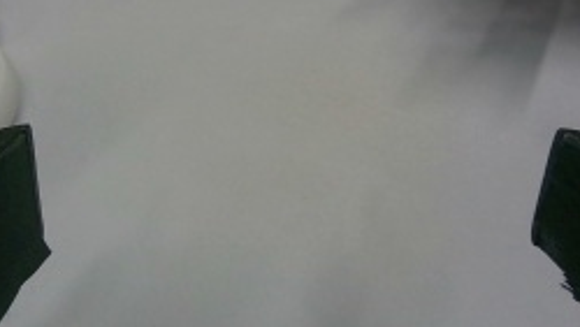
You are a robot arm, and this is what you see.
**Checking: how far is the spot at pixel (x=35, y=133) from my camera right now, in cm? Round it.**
It's roughly 27 centimetres from the lens.

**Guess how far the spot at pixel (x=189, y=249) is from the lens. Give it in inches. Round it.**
It's about 9 inches away.

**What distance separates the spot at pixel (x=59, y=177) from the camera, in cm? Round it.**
Somewhere near 25 centimetres.

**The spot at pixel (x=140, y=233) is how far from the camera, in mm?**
The camera is 238 millimetres from the spot at pixel (x=140, y=233).

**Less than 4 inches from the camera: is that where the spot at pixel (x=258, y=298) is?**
No.

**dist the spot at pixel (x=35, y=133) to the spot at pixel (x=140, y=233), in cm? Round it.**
I'd say 9 centimetres.

